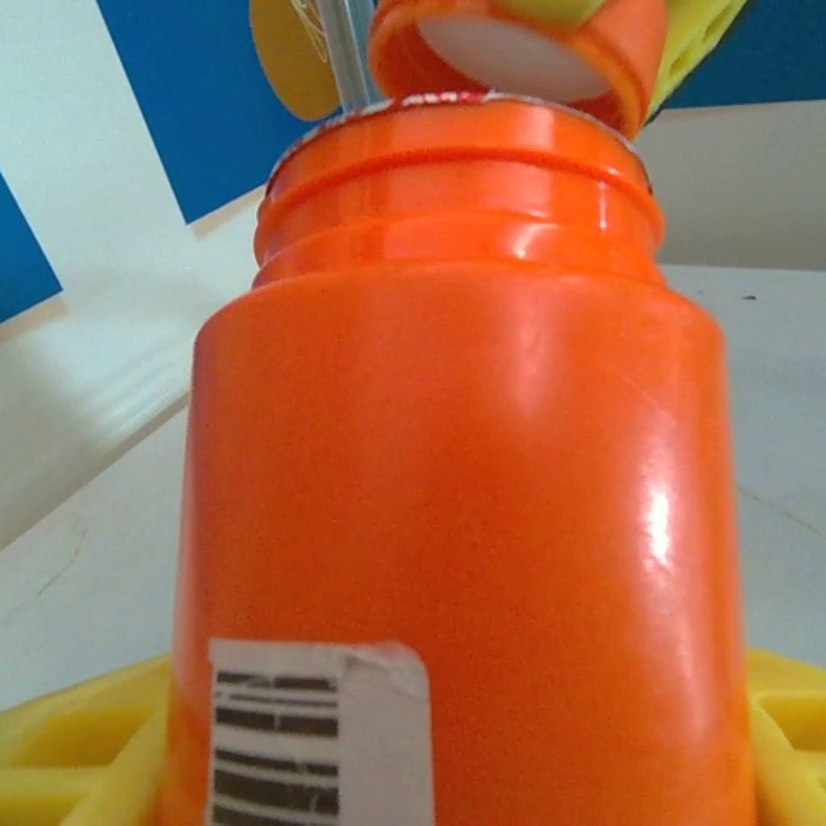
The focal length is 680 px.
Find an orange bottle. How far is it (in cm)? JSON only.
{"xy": [458, 615], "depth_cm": 5.0}
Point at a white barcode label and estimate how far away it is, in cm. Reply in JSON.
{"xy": [320, 727], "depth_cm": 5.0}
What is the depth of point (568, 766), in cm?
4.9
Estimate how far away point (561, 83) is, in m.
0.112
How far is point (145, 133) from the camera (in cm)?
53.8
